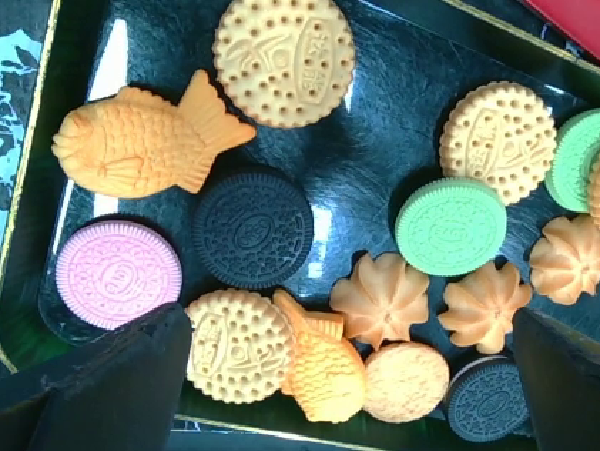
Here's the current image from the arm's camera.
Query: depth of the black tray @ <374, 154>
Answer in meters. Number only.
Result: 0.215
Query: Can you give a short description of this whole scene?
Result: An assortment of cookies, or realistic models of them, is spread out on a dark, shiny tray. They come in several colours and designs, including some shaped like fish and some like flowers. Dark gripper fingers reach in from the bottom corners.
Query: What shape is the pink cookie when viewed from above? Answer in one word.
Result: Round
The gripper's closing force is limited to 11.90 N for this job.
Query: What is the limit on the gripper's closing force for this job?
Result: The gripper's closing force is limited to 11.90 N.
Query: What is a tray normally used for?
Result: A tray is normally used for holding, carrying or serving items such as food.
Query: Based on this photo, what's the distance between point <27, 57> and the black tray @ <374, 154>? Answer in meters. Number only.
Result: 0.123
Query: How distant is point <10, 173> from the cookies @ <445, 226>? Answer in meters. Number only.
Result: 0.158
